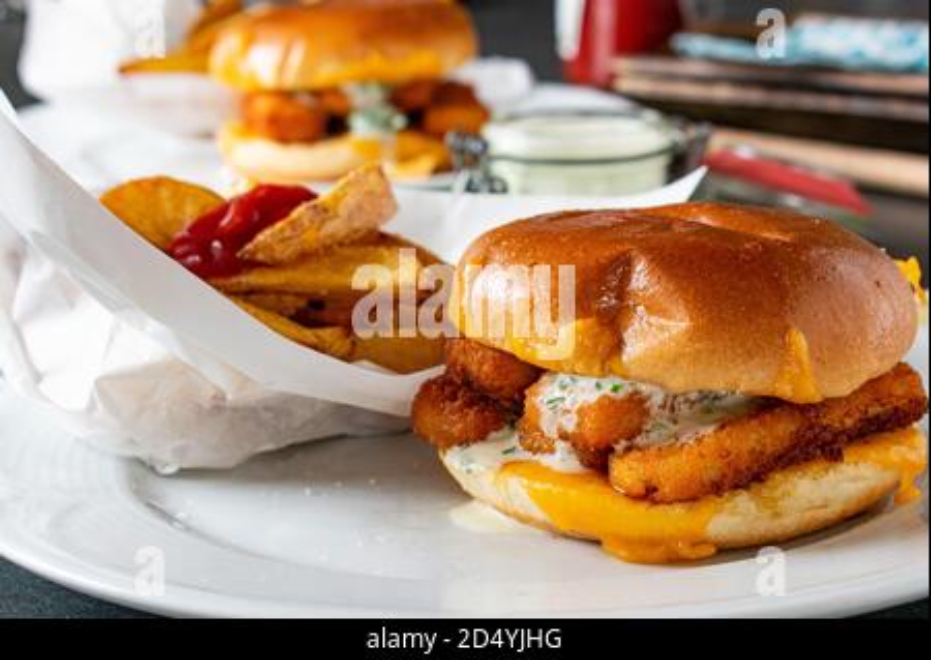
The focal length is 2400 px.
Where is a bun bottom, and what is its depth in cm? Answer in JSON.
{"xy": [325, 156], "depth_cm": 101.7}
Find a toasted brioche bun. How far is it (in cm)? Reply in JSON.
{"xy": [698, 298], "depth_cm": 56.1}
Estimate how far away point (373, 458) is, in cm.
66.3
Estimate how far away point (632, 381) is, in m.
0.572
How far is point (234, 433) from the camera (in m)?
0.650
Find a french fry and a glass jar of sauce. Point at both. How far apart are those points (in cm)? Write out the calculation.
French fry: pixel (323, 274), depth ~ 65.5 cm
Glass jar of sauce: pixel (584, 152), depth ~ 87.9 cm
Difference across the image ~ 9.6 cm
Depth difference = 87.9 - 65.5 = 22.4 cm
Distance = sqrt(difference across the image**2 + depth difference**2) = sqrt(9.6**2 + 22.4**2) = 24.4 cm
